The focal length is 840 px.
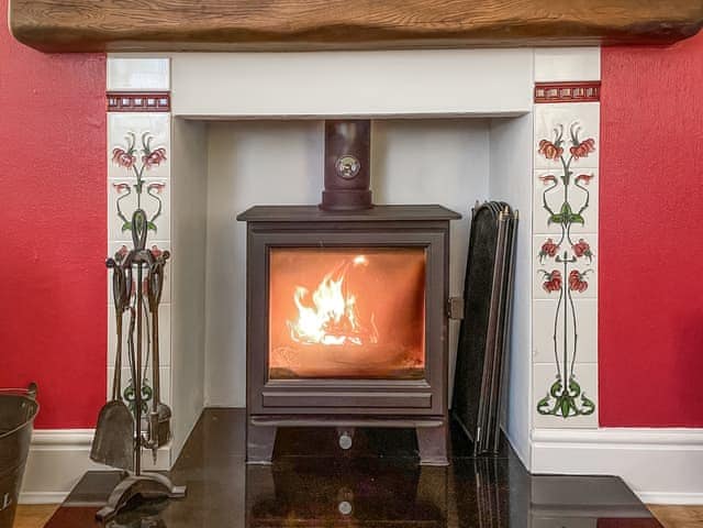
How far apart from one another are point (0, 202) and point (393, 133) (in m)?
1.17

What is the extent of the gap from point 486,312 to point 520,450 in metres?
0.39

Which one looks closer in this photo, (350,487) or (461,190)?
(350,487)

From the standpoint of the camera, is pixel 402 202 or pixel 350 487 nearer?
pixel 350 487

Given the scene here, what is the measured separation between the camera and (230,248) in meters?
2.68

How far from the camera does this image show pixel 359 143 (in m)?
2.37

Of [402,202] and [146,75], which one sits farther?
[402,202]

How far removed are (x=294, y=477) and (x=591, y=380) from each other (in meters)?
0.81

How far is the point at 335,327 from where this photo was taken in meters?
2.27

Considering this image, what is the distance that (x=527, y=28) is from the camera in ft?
6.60

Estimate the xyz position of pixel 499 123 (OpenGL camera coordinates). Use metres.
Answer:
(0.44, 0.41, -2.49)

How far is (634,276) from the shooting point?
2.18 meters

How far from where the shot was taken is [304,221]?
2164 mm

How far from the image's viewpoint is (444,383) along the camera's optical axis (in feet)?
7.22

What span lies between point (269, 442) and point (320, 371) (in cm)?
23

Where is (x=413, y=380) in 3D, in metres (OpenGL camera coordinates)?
(0.16, -0.31, -2.23)

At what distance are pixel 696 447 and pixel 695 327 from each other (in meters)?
0.31

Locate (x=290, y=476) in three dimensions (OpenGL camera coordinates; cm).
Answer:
(-16, -54, -215)

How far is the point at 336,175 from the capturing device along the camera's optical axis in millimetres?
2363

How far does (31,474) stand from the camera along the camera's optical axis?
2225 millimetres

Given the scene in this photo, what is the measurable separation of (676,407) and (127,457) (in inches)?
55.1
